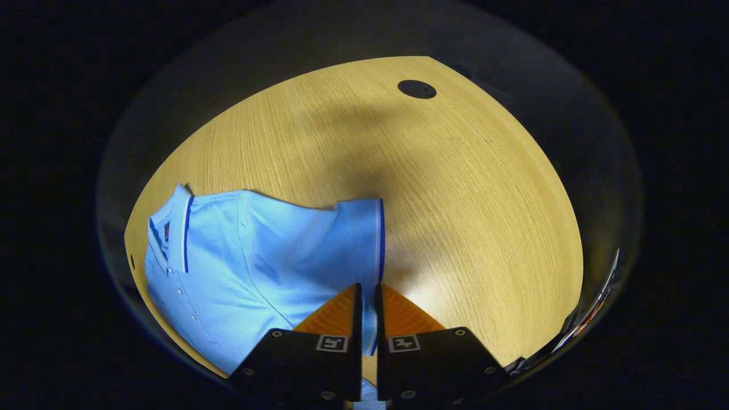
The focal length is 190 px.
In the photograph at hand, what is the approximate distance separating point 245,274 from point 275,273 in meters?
0.040

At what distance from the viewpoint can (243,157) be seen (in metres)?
0.185

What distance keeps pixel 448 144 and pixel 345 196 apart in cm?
13.6

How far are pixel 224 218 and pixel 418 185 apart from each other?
21.9 centimetres

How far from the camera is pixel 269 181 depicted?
0.177 metres

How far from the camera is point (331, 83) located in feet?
0.701

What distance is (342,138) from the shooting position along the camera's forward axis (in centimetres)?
18.8

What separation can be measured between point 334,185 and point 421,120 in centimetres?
14.2

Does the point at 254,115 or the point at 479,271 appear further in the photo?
the point at 254,115

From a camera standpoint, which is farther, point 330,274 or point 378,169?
point 378,169

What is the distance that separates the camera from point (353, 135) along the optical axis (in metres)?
0.188

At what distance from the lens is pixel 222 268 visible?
0.498 ft

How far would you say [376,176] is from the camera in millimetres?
176

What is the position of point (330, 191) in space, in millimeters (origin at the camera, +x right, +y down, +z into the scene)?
(-35, -20, 174)

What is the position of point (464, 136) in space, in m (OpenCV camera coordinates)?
(0.124, -0.103, 0.188)

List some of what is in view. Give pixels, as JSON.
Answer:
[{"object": "trimmed sleeve", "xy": [347, 250]}]

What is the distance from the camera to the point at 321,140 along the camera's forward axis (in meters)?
0.188
